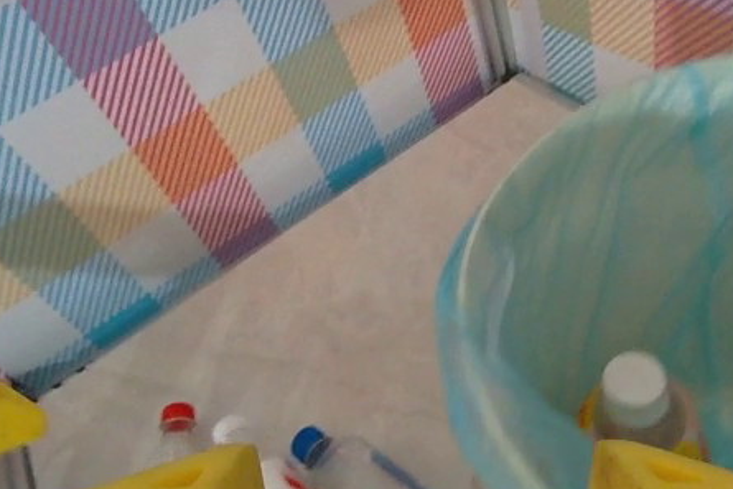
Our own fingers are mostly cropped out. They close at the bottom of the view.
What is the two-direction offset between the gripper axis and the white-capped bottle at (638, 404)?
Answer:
Go 4.1 inches right and 5.3 inches down.
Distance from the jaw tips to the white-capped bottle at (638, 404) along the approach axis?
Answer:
Approx. 6.7 inches.
